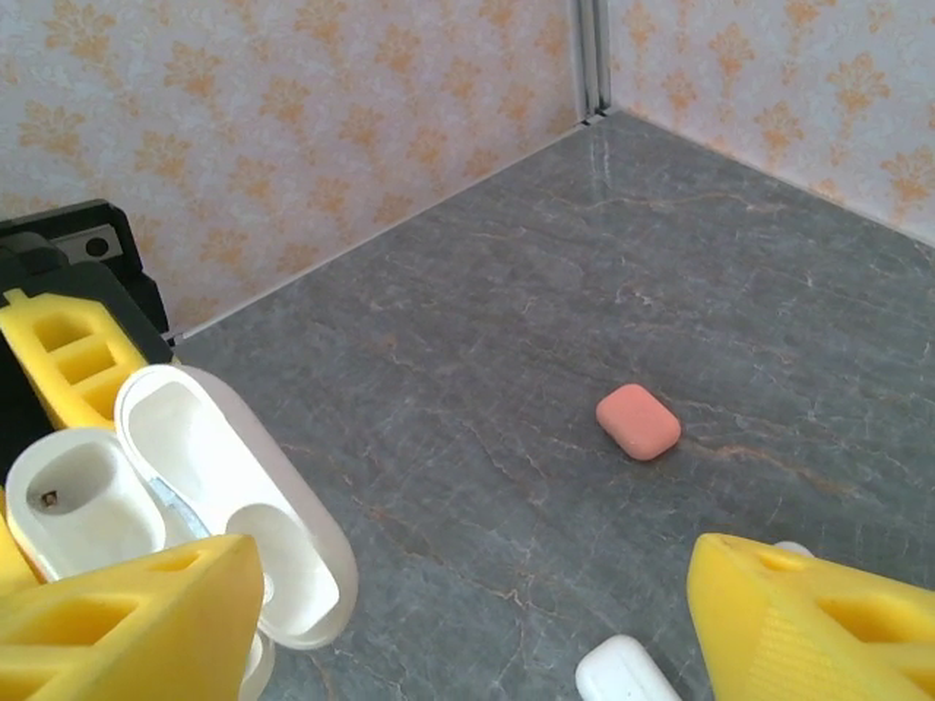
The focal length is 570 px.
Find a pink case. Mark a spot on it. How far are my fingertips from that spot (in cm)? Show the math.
Where the fingertips would meet: at (475, 560), depth ≈ 9.3 cm
Pink case: at (639, 421), depth ≈ 41.6 cm
Ahead = object depth − fingertip depth = 41.6 − 9.3 = 32.3 cm
Right of the fingertips ≈ 12.0 cm
Down from the fingertips ≈ 2.0 cm
Distance = √(ahead² + right² + down²) = √(32.3² + 12.0² + 2.0²) = 34.5 cm
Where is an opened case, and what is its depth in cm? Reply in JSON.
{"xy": [197, 498], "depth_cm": 10.5}
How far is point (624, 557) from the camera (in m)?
0.374
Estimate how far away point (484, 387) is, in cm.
49.6
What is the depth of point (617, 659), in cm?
31.8
